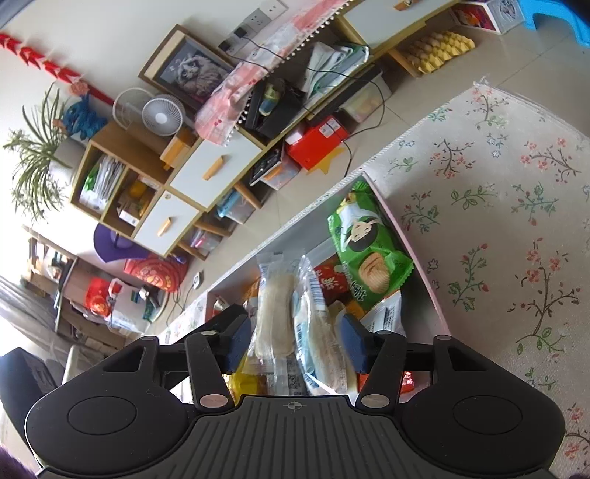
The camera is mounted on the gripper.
Of the surface at (107, 165) and the surface at (377, 460), the one with the larger depth is the surface at (107, 165).
The camera is separated from the surface at (312, 141) by 954 millimeters.
The camera is separated from the surface at (261, 64) by 743 millimeters.
